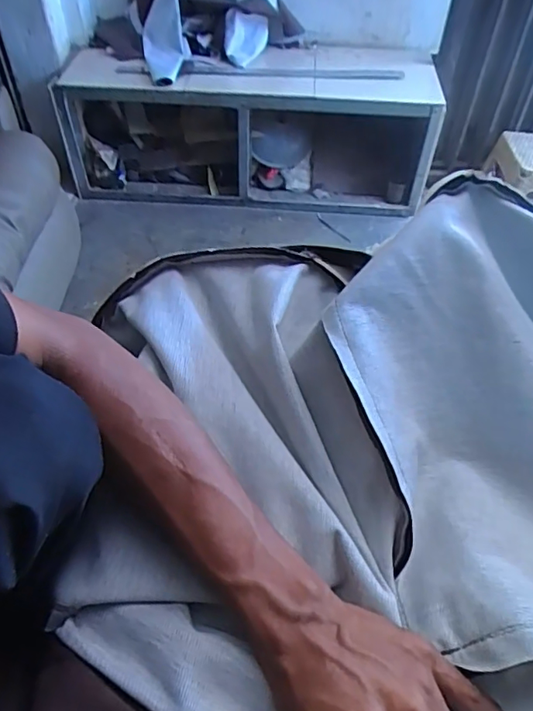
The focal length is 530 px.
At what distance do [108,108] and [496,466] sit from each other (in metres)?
1.675

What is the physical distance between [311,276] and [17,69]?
158.7 cm

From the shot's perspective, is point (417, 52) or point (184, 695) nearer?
point (184, 695)

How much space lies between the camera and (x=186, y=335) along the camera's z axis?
48.9 centimetres

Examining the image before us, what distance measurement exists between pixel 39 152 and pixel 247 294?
1026 mm

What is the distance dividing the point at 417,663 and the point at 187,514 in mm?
158

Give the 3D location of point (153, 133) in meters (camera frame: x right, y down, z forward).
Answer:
(-0.381, -0.745, 1.792)

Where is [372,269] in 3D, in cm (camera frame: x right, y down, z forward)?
(8.3, -6.8, 42.1)

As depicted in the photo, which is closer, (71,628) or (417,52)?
(71,628)

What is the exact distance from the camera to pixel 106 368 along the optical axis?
354 mm

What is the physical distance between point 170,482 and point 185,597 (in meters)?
0.080

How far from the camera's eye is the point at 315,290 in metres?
0.501

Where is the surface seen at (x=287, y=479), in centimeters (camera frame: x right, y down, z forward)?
(1.5, 9.1, 39.1)

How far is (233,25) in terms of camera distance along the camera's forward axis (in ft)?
4.958

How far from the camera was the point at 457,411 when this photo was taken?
0.421 m

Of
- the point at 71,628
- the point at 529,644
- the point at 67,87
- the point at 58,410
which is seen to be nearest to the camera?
the point at 58,410

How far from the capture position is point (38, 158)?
125.8 centimetres

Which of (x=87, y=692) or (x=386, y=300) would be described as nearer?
(x=87, y=692)

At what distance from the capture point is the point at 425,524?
0.397 metres

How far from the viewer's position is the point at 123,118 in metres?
1.724

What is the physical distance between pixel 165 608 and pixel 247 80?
5.059ft

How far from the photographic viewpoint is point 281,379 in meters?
0.434

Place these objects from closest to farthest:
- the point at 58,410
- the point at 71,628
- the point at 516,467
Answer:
the point at 58,410, the point at 71,628, the point at 516,467
